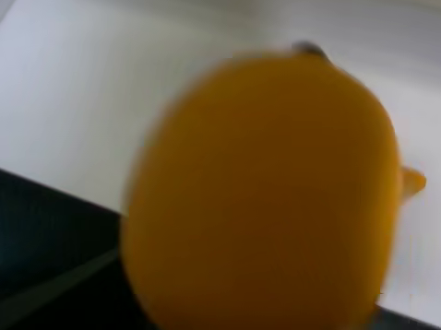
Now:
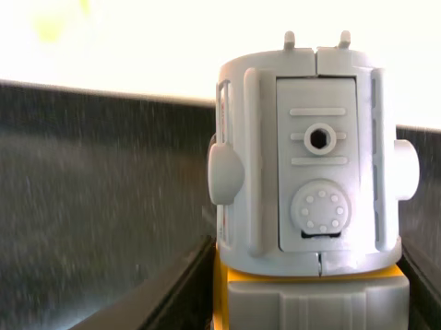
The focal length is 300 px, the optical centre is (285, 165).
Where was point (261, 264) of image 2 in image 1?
moved
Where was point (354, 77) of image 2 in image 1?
moved
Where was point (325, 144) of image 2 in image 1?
moved
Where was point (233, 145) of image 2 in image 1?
moved
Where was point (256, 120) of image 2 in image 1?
moved
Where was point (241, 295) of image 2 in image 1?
moved
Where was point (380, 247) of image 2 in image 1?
moved
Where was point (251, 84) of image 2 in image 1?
moved
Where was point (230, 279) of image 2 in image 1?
moved
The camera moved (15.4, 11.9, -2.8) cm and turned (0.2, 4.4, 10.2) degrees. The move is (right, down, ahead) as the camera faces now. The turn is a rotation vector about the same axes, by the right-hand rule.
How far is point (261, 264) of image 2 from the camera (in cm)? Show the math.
Match in image 1: it moved, so can't triangulate
Depth ~ 6.9 cm
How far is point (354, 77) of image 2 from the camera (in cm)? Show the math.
Match in image 1: it moved, so can't triangulate
Depth ~ 7.2 cm
